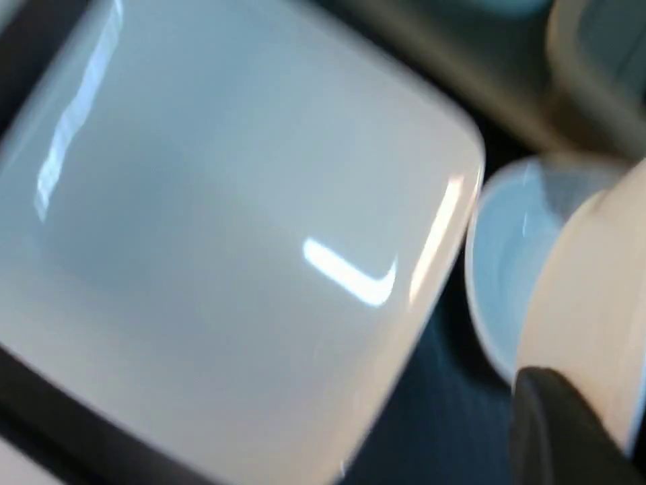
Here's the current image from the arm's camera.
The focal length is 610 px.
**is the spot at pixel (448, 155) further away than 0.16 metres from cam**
yes

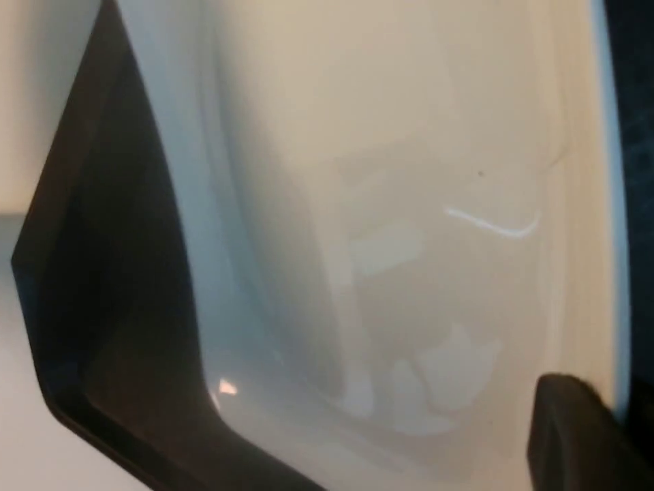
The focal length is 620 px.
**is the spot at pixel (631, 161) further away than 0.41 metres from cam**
no

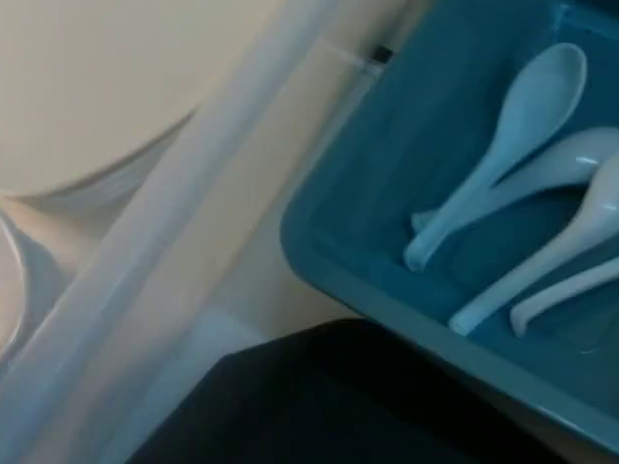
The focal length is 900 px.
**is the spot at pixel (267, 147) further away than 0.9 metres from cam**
no

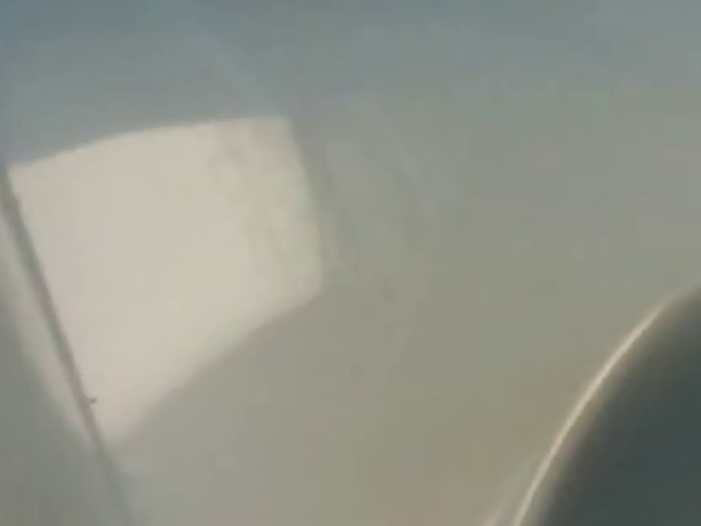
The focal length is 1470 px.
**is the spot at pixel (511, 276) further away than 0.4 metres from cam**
no

